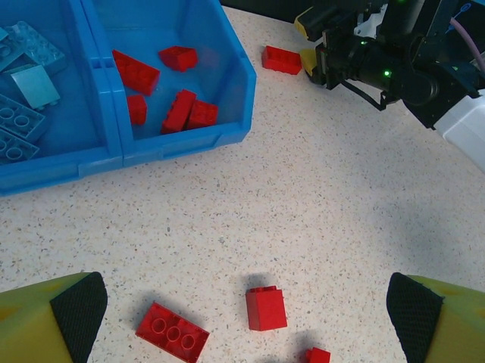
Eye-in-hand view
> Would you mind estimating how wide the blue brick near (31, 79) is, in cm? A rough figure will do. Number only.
3
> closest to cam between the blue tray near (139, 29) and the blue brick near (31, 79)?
blue brick
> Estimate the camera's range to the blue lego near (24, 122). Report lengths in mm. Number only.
311
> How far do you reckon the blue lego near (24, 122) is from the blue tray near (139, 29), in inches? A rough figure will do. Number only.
8
